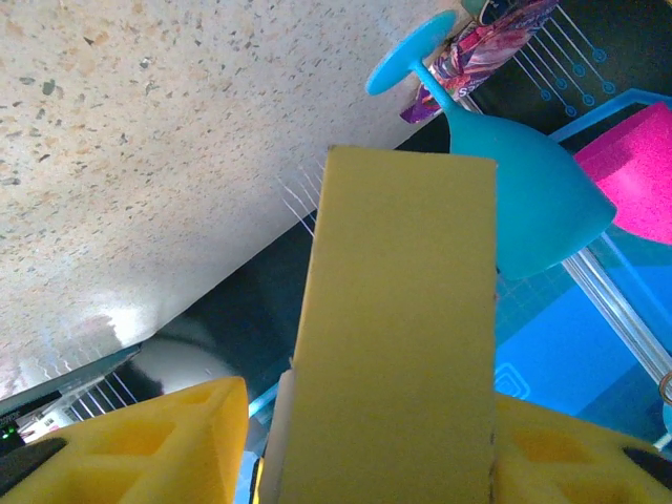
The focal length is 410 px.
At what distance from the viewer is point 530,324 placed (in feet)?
2.515

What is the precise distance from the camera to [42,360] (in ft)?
1.076

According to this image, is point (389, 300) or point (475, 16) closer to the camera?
point (389, 300)

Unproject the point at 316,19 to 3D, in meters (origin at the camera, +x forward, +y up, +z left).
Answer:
(0.160, 0.091, 0.008)

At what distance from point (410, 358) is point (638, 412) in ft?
3.104

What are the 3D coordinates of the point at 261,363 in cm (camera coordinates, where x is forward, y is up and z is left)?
(73.3, -20.1, 13.3)

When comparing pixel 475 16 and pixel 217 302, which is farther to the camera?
pixel 217 302

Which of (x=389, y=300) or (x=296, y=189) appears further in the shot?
(x=296, y=189)

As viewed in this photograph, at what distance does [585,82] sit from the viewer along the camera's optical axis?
525mm

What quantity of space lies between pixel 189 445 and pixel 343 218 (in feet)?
0.142

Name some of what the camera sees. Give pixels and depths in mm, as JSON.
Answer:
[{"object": "box", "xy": [404, 336], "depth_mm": 63}]

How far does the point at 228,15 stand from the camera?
0.404 ft

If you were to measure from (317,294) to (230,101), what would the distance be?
0.434 ft

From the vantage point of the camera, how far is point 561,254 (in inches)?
9.75

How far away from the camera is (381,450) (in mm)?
59

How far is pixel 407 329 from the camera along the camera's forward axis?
0.209 feet

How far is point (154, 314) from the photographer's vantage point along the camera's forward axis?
509 millimetres

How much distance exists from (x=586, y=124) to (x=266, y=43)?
57.4 cm
